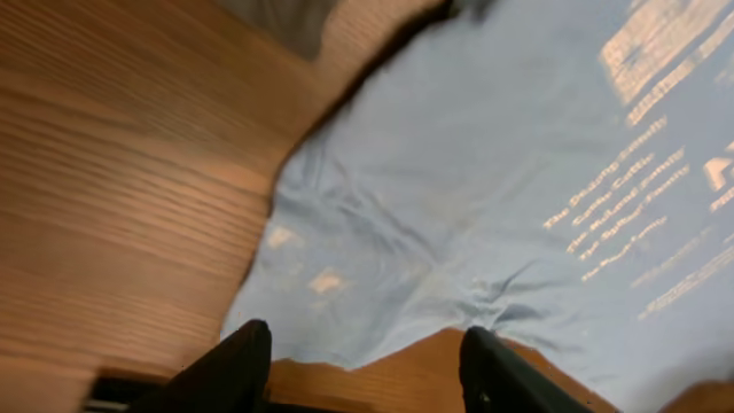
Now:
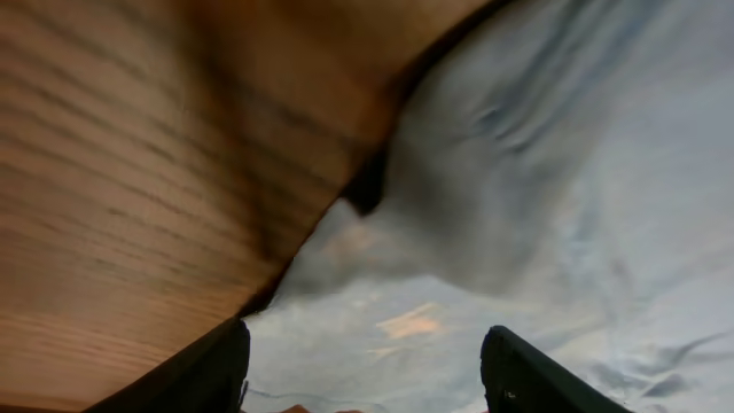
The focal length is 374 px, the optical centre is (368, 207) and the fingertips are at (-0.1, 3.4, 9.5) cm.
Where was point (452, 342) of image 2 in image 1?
[354, 293]
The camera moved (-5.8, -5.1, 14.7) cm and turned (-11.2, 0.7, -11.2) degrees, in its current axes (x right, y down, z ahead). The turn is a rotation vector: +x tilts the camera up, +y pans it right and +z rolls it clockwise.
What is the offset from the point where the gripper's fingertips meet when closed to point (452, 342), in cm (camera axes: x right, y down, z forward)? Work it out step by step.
Match in image 1: (354, 293)
Lens distortion: small
With the camera's turn undone = (354, 293) rotated by (11.2, -0.7, 11.2) degrees = (341, 214)
Disparity in y = 214 - 342 = -128 px
Pixels from centre = 214 - 207 = 7 px
Depth = (focal length * move down - pixels from centre * move ahead) / disparity = (374 * (-5.1) - 7 * 14.7) / (-128) = (-1907.4 - 102.9) / (-128) = -2010.3 / (-128) = 15.7 cm
Right of the camera = (x - centre x) * depth / focal length = (452 - 368) * 15.7 / 374 = 3.5 cm
Down from the camera = (y - centre y) * depth / focal length = (342 - 207) * 15.7 / 374 = 5.7 cm
Offset = (right, down, depth) - fingertips = (3.5, 5.7, 15.7) - (-0.1, 3.4, 9.5) = (3.6, 2.3, 6.2) cm
Between the fingers? no
